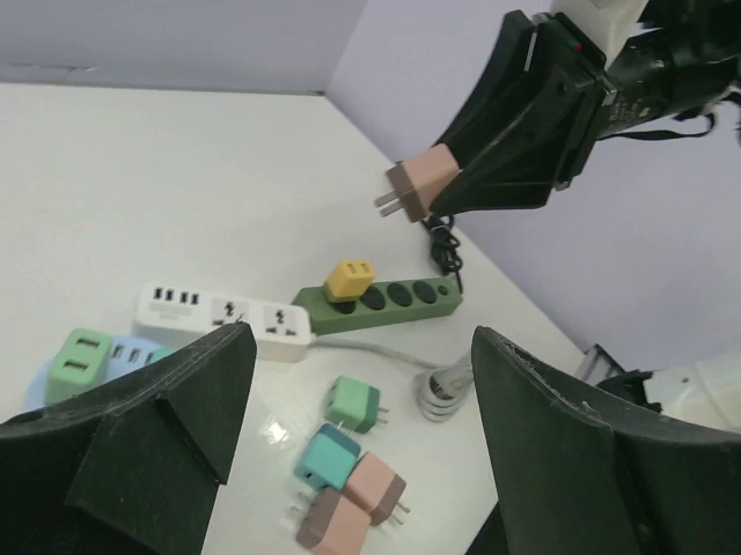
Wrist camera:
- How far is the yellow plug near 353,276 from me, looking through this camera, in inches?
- That's 18.3in.
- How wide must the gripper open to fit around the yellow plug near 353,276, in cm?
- About 5.9cm, judging by the image.
